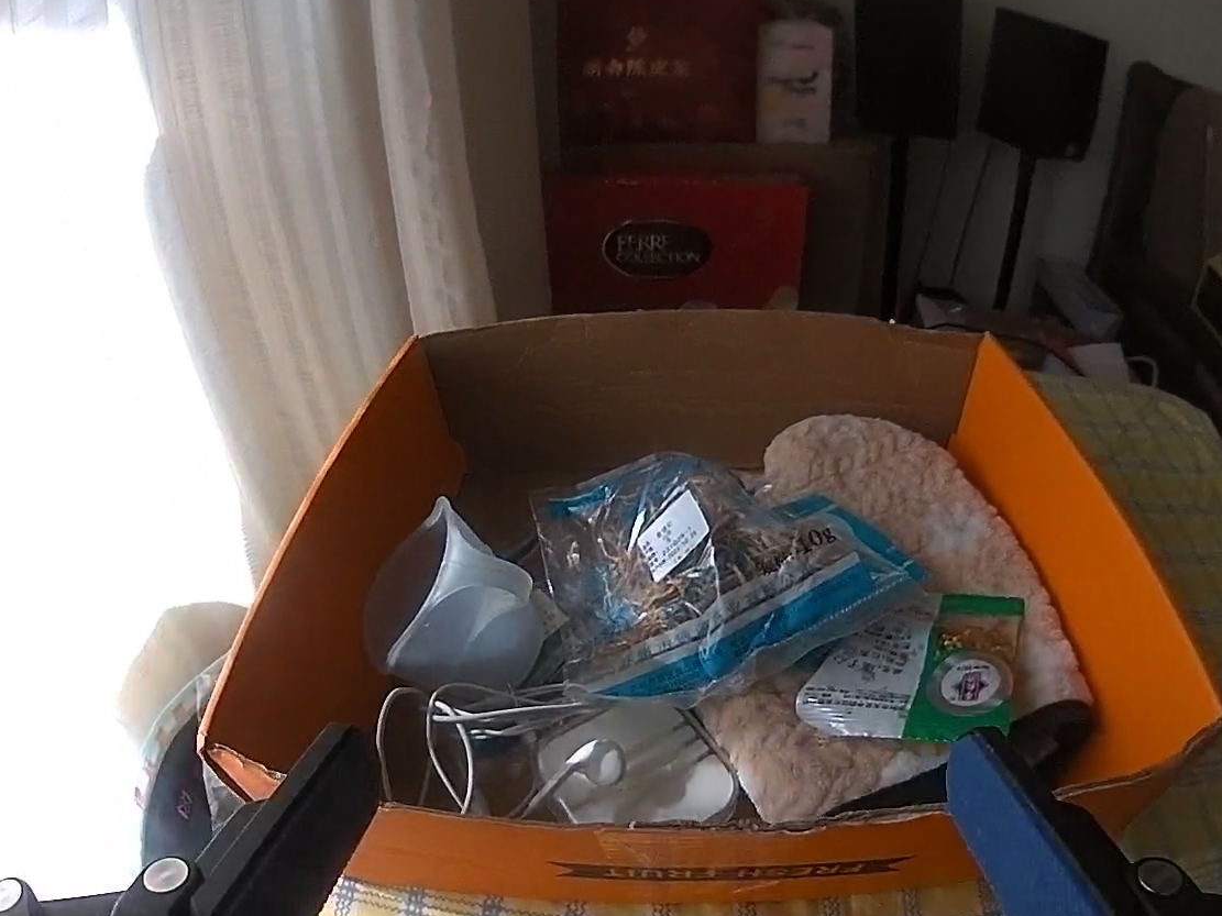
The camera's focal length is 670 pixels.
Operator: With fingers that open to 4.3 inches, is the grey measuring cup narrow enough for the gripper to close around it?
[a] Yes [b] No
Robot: a
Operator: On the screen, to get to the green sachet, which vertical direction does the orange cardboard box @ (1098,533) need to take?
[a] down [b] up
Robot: a
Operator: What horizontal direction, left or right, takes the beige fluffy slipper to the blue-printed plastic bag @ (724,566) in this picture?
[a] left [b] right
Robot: a
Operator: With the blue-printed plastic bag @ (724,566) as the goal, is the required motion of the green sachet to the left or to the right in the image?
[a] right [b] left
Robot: b
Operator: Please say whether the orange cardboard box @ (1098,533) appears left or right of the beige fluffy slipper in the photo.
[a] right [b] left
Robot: a
